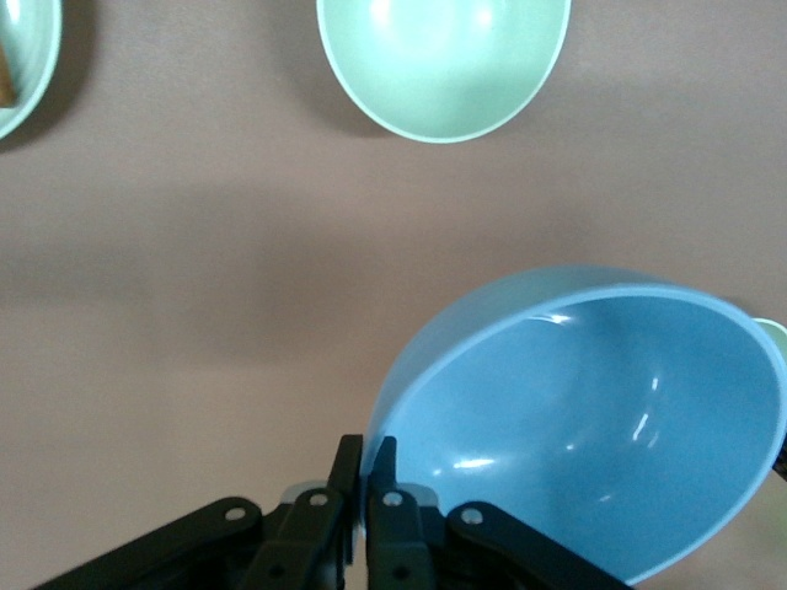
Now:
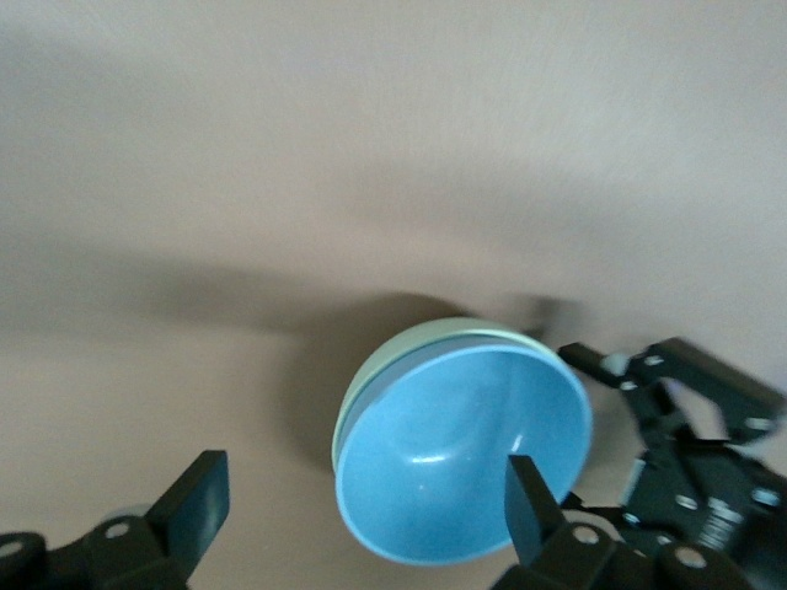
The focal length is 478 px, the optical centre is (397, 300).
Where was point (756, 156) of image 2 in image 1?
out of view
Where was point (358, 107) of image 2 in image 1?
[651, 190]
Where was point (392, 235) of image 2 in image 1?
[667, 260]
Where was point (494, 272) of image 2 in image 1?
[729, 268]
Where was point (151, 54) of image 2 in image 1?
[539, 190]
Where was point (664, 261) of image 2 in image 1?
out of view
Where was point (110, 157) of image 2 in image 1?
[510, 252]
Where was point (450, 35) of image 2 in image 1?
[708, 135]
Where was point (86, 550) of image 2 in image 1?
on the gripper
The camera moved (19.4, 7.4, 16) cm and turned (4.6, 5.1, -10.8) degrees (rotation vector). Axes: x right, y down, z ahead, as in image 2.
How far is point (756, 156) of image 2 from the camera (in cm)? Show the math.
Match in image 1: out of view, so can't triangulate
Depth by eye ≈ 27.5 cm
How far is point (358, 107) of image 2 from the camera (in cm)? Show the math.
Match in image 1: (651, 190)
Lens distortion: small
Without the rotation = (651, 190) rotated by (-4.6, -5.1, 10.8) degrees = (608, 276)
Parallax in x = 608 − 358 = 250 px
Pixels from centre = 608 − 397 = 211 px
Depth = (focal length × move right − pixels from centre × move ahead) / parallax = (478 × 19.4 − 211 × 16) / 250 = (9273.2 − 3376) / 250 = 5897.2 / 250 = 23.6 cm
